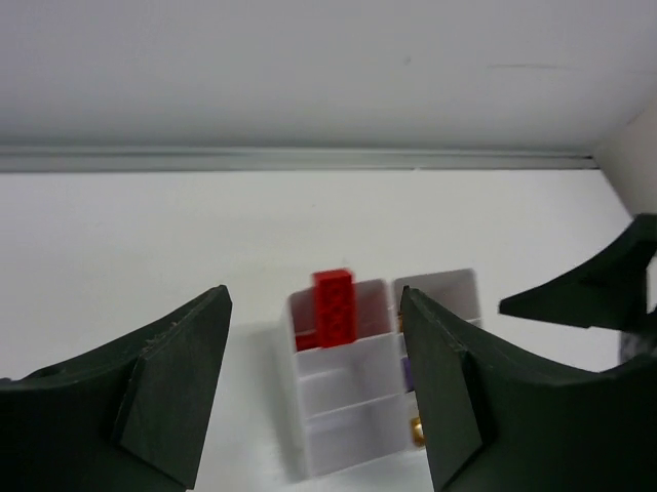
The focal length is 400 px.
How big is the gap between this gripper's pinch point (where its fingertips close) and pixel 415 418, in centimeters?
29.3

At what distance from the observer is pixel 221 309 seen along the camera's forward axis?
5.57 inches

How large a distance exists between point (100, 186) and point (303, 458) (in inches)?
15.71

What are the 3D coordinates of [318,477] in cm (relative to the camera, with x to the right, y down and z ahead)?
(-1.3, 22.9, 39.5)

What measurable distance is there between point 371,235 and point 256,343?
8.50 inches

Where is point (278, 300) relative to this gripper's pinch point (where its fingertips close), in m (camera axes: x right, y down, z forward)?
(-0.057, 0.046, 0.328)

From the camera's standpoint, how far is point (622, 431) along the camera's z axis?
1.68 inches

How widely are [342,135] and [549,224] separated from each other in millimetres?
367

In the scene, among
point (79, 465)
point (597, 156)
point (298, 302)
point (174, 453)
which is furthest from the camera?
point (597, 156)

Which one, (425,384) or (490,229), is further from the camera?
(490,229)

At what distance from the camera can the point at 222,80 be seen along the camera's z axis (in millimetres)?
504

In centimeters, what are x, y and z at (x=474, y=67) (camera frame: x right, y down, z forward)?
(20.4, -25.7, 57.1)

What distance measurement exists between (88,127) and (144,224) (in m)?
0.16

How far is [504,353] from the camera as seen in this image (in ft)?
0.28

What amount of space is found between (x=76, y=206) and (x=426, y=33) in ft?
1.58

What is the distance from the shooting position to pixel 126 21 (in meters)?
0.42

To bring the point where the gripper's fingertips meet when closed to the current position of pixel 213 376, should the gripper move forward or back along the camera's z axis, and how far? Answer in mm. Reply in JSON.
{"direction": "back", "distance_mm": 19}

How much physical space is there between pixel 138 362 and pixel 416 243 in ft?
1.68

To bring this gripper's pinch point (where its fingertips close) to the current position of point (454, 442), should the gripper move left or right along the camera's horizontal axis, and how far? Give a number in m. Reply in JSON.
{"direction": "right", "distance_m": 0.034}

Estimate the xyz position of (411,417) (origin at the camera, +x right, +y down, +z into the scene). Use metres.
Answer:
(0.074, 0.161, 0.377)

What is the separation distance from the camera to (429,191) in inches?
24.64

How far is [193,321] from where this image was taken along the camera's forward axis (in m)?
0.11

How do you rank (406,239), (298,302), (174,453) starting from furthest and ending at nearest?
(406,239) → (298,302) → (174,453)

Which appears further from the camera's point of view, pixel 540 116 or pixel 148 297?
pixel 540 116

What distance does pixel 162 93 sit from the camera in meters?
0.50

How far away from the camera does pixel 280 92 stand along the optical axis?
0.54m
